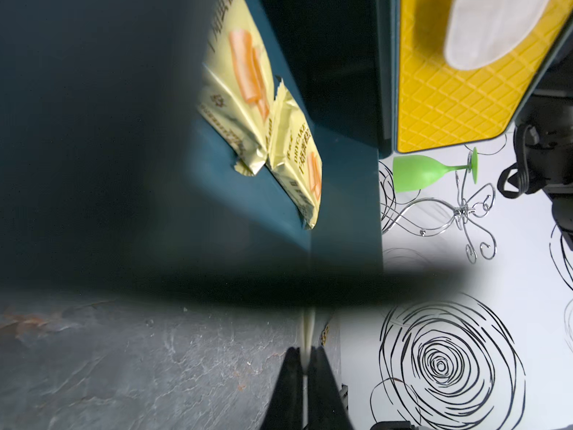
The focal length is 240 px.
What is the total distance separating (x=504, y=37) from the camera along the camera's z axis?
10.1 centimetres

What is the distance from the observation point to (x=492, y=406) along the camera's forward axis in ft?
1.672

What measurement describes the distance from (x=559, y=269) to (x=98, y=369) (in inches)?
34.11

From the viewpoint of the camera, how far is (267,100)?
15.8cm

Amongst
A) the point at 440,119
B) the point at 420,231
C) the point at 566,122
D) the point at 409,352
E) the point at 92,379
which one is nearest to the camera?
the point at 92,379

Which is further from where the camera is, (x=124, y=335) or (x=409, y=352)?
(x=409, y=352)

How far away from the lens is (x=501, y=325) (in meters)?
0.550

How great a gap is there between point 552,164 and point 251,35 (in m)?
0.277

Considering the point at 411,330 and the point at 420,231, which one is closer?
the point at 411,330

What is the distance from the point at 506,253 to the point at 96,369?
82.1 centimetres

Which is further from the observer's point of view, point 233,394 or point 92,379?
point 233,394

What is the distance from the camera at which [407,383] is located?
58.2cm

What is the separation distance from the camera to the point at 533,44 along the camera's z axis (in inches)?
4.29

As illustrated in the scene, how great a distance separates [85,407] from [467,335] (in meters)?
0.736

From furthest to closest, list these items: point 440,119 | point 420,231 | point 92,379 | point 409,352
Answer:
point 420,231
point 409,352
point 440,119
point 92,379

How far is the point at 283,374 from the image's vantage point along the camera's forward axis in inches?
2.99

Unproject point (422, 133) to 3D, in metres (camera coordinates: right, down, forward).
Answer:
(0.097, -0.054, 0.167)

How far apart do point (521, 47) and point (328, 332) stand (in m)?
0.511

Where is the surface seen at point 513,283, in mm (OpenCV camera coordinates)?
(572, 163, 568)

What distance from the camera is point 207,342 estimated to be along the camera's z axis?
7.55 inches

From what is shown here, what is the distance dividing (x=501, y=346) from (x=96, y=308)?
2.541 feet

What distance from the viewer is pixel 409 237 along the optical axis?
2.305 ft

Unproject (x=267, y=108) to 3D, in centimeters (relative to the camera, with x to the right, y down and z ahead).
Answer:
(-1.1, -6.3, 15.9)
